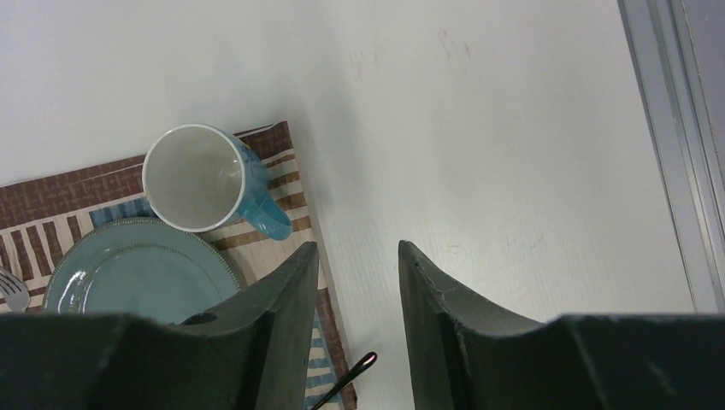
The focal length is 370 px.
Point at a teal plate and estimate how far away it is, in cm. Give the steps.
Position in the image: (142, 268)
Opposite edges: (61, 260), (235, 278)
Size in pixels = √((235 − 61)² + (278 − 260)²) = 175 px
True size ≈ 18.3 cm
Distance = focal length × true size / size in pixels = 370 × 18.3 / 175 = 38.7 cm
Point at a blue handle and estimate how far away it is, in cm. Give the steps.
Position in the image: (265, 215)
Opposite edges: (252, 202), (287, 237)
Size in pixels = √((287 − 252)² + (237 − 202)²) = 49 px
True size ≈ 4.0 cm
Distance = focal length × true size / size in pixels = 370 × 4.0 / 49 = 30.2 cm
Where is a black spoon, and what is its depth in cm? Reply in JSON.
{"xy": [368, 359], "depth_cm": 37.3}
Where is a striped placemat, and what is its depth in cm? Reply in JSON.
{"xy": [56, 207], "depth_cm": 39.2}
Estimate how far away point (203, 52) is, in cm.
38.3
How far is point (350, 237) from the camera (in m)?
0.378
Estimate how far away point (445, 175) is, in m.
0.371
